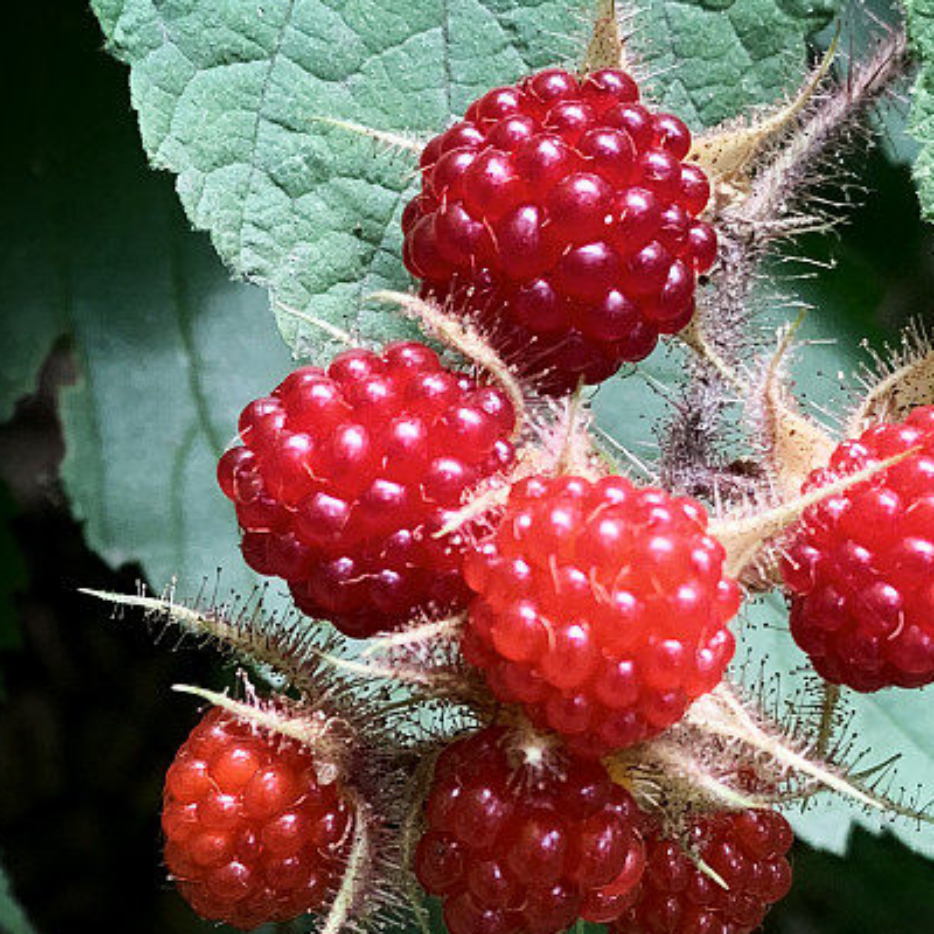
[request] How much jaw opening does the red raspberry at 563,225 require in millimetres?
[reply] 12 millimetres
